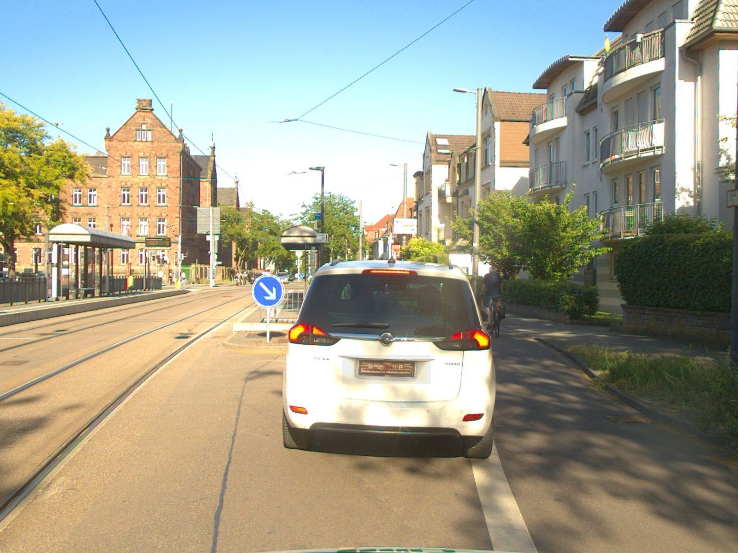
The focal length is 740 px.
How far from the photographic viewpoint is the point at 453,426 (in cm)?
571

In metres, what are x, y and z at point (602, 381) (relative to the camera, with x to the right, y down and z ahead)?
(3.47, 1.49, 11.14)

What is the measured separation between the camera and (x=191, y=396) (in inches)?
363

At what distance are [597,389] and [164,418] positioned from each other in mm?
6209

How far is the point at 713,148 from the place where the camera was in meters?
24.0

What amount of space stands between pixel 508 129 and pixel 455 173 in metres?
14.4

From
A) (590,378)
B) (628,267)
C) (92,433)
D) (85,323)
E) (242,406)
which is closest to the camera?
(92,433)

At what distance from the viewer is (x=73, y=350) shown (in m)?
14.4

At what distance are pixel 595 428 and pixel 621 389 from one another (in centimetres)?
277

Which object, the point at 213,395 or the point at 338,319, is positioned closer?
the point at 338,319

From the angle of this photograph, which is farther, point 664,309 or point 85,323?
point 85,323

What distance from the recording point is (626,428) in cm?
790

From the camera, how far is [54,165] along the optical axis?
56915mm

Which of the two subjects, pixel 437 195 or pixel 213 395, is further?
pixel 437 195

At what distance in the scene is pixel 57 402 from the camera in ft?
29.0

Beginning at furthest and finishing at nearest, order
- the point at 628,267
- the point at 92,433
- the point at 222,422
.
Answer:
the point at 628,267 → the point at 222,422 → the point at 92,433

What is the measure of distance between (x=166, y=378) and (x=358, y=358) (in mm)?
5750

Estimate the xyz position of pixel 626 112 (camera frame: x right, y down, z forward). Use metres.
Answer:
(10.03, -6.10, 29.16)

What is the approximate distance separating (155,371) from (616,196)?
76.7 ft

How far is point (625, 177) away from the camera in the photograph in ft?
95.7

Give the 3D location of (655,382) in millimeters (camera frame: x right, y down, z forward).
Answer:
(3899, 1380, 10199)

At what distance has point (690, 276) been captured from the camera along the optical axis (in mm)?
15928

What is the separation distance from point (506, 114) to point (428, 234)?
20.1 m
